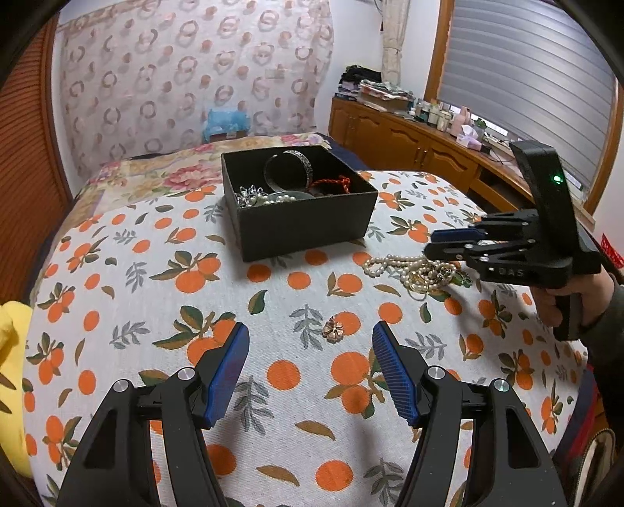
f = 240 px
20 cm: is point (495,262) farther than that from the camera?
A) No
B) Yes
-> A
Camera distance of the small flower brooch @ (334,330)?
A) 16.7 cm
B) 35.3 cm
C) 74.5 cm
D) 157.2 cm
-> A
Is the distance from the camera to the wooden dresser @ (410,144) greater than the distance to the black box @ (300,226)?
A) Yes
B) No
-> A
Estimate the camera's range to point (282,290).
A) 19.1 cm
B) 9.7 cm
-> A
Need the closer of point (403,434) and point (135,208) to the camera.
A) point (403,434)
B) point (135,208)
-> A
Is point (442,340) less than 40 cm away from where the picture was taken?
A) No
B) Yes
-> B
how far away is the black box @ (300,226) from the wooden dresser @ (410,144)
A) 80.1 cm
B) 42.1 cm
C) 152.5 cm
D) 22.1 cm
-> C
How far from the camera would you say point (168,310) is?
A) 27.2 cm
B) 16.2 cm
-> B
